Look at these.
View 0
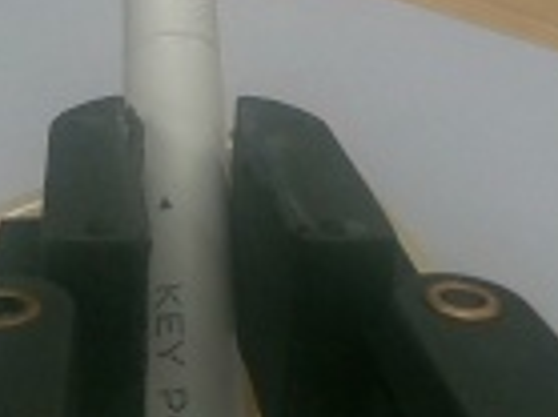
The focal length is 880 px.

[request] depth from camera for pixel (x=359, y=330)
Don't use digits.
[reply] eight centimetres
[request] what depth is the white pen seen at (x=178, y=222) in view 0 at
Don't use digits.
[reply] ten centimetres
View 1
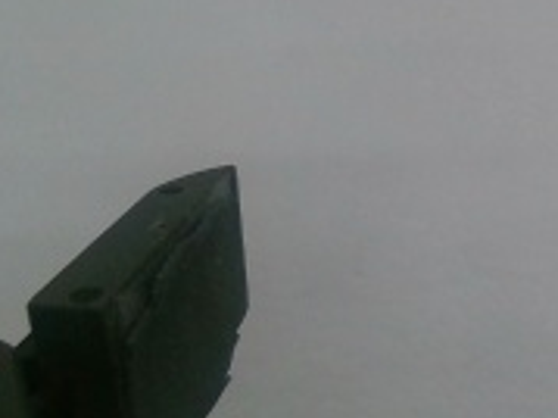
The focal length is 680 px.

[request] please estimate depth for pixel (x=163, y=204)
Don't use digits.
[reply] nine centimetres
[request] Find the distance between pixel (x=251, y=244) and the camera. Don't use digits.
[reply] eighteen centimetres
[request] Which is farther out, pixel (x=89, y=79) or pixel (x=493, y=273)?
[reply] pixel (x=89, y=79)
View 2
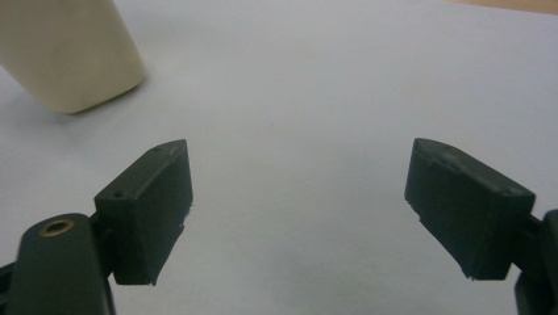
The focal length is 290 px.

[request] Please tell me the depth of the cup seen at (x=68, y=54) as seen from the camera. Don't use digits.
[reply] nineteen centimetres
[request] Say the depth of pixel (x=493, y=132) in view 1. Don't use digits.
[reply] twenty centimetres
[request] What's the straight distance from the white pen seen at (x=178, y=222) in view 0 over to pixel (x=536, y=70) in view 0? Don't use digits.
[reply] twenty-nine centimetres
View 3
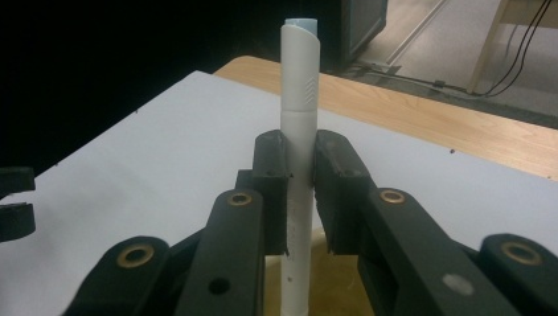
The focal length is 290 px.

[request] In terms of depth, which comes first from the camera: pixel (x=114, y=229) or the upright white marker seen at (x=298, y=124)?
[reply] the upright white marker seen at (x=298, y=124)
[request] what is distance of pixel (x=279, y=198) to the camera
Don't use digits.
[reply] eight centimetres
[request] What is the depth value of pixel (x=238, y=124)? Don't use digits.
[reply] thirty-seven centimetres
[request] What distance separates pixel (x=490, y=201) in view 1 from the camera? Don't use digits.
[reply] nineteen centimetres
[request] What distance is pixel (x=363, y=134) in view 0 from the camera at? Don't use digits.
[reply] thirty-three centimetres
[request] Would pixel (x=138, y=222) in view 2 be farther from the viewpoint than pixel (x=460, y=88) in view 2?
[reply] no
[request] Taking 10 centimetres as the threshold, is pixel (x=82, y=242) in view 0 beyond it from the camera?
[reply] no
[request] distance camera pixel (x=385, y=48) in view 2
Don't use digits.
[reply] twenty-six centimetres
